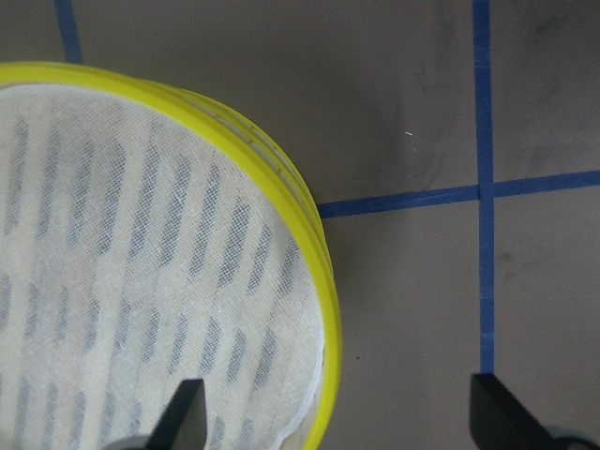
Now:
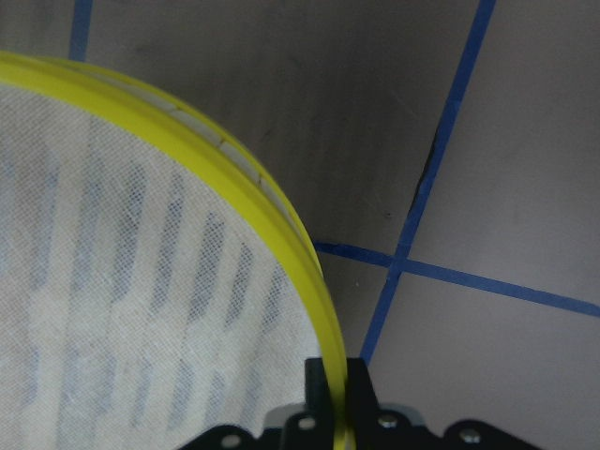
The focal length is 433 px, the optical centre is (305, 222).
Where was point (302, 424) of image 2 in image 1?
on the gripper
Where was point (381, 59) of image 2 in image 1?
out of view
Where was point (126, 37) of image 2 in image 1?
[528, 21]
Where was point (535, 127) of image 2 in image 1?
out of view
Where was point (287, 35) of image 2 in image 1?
out of view
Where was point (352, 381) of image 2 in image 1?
on the gripper
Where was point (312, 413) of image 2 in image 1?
on the gripper
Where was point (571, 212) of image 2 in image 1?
out of view
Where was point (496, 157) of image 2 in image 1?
out of view
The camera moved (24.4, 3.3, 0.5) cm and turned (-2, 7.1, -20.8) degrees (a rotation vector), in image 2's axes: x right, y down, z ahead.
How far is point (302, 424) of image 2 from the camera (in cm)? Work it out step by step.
Same point in image 1: it moves with the camera, so can't triangulate
Depth ≈ 11.2 cm
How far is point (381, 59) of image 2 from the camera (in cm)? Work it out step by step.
Same point in image 1: out of view, so can't triangulate
Depth ≈ 27.3 cm
